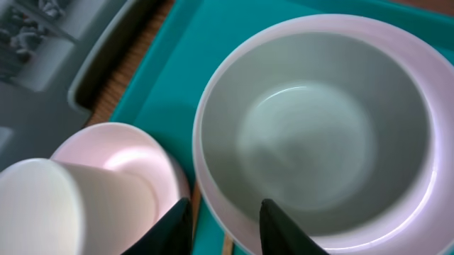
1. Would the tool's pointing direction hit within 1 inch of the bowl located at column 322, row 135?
no
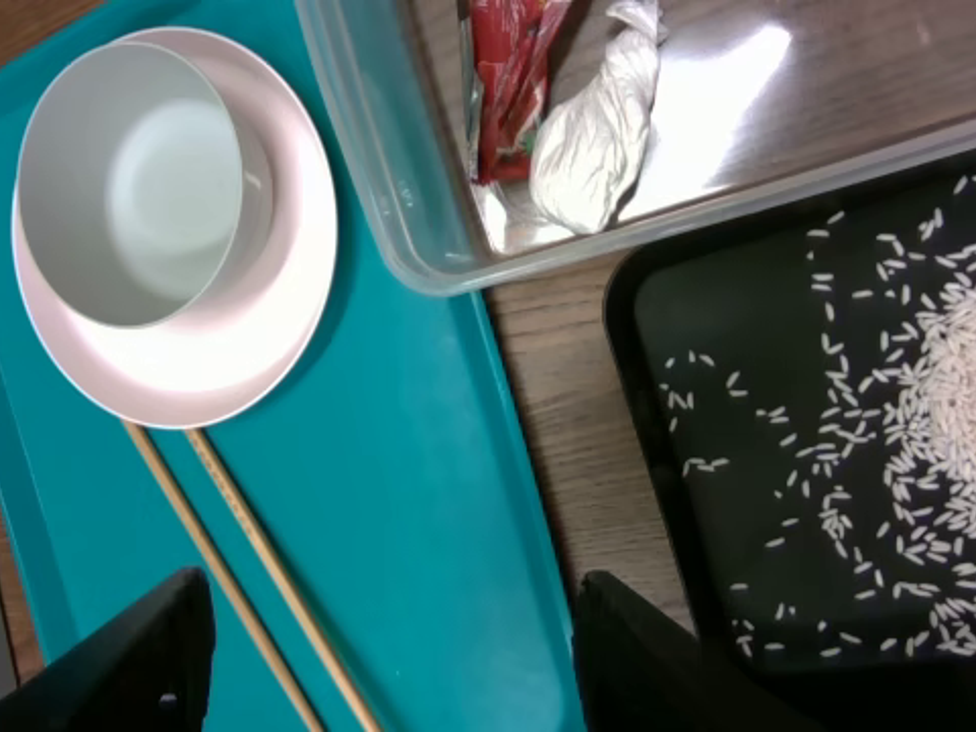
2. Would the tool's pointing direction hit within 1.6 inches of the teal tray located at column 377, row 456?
no
